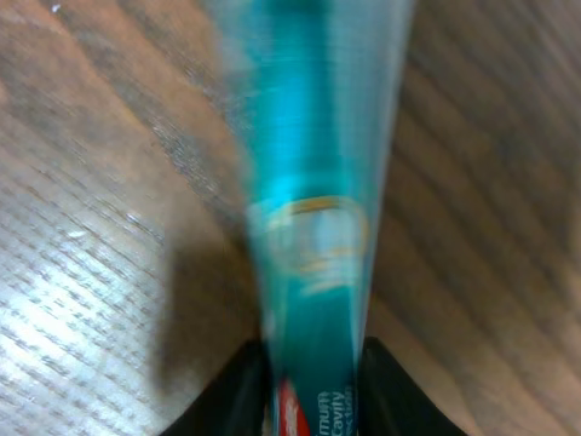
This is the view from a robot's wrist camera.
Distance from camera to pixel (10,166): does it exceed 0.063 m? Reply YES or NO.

YES

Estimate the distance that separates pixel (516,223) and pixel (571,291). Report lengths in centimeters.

3.0 cm

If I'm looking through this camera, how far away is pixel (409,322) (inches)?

4.2 in

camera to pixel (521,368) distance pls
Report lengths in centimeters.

11.5 cm

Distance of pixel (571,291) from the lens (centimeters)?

11.5 cm

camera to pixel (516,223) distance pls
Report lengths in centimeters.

11.0 cm

